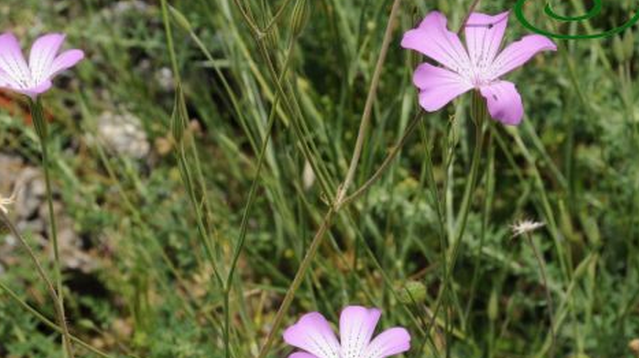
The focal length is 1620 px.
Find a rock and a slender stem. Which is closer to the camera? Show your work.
Rock: pixel (122, 135), depth ≈ 68.9 cm
Slender stem: pixel (297, 279), depth ≈ 38.6 cm
Compare the depths: 38.6 < 68.9
Closer to the camera: slender stem
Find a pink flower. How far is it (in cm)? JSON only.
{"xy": [471, 63], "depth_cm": 40.4}
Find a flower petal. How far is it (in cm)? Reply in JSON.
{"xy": [437, 43], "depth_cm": 39.9}
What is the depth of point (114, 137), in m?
0.69
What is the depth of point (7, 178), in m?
0.67
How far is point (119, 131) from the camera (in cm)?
69.2
